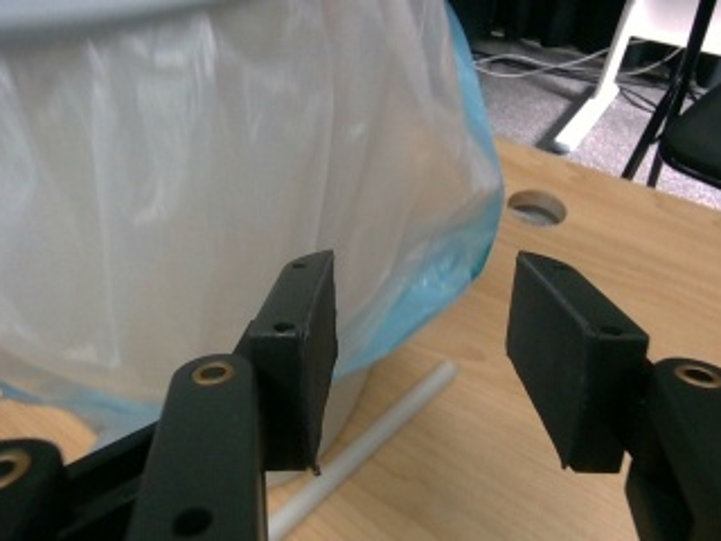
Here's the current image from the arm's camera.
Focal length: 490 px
please estimate depth for point (438, 388)
Report lengths in centimetres. By my estimate, point (438, 388) is 29.9 centimetres from the camera.
What's the camera depth reading for point (255, 213), in centimetres? In camera coordinates, point (255, 213) has a depth of 10.7 centimetres.
What's the depth to point (408, 433), in centimetres? In this image, the depth of point (408, 433) is roughly 28.2 centimetres.
From where the camera stands, is point (426, 377) or point (444, 41) closer? In this photo, of point (426, 377) and point (444, 41), the one closer to the camera is point (444, 41).
What's the z-distance of point (422, 127) from the camera, in centimetres? By my estimate, point (422, 127) is 13.9 centimetres from the camera.
Quick one: depth of point (508, 300), in centimetres? The camera sees point (508, 300) at a depth of 34.7 centimetres.
What's the distance between point (426, 377) and point (438, 388), in centimetres? The distance separating point (426, 377) and point (438, 388) is roughly 1.0 centimetres.
